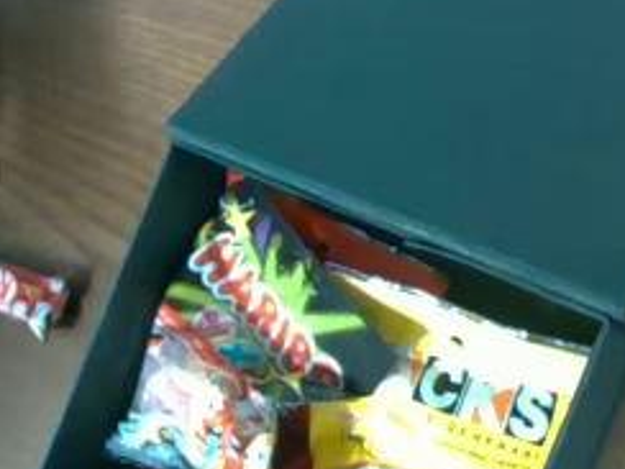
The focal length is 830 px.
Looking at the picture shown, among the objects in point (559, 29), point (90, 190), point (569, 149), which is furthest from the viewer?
point (90, 190)

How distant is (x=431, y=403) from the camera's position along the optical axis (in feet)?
1.04

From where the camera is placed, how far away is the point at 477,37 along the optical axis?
13.21 inches

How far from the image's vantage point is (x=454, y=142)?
12.14 inches

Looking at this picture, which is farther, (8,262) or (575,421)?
(8,262)

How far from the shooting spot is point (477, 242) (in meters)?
0.28

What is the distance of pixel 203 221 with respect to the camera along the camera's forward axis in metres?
0.39

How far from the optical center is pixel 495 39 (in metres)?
0.33

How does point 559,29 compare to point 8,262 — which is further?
point 8,262

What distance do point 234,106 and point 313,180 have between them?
0.186ft

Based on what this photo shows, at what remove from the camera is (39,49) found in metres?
0.52

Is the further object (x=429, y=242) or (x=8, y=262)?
(x=8, y=262)

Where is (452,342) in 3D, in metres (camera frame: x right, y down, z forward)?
(0.054, 0.041, 0.316)

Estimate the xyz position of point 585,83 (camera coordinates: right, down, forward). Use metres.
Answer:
(0.103, -0.057, 0.308)

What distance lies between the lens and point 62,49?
512 mm

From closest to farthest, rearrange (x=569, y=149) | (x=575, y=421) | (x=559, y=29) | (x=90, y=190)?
1. (x=575, y=421)
2. (x=569, y=149)
3. (x=559, y=29)
4. (x=90, y=190)

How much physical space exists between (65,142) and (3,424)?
165 millimetres

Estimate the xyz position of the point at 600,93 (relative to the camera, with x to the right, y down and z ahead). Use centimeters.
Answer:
(10.8, -5.3, 30.4)

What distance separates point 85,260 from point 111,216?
0.095 feet

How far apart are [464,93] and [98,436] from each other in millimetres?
221

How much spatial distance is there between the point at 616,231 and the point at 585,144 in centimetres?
3.9

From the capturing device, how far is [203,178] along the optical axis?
1.243ft

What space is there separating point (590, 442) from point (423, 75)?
0.511 feet
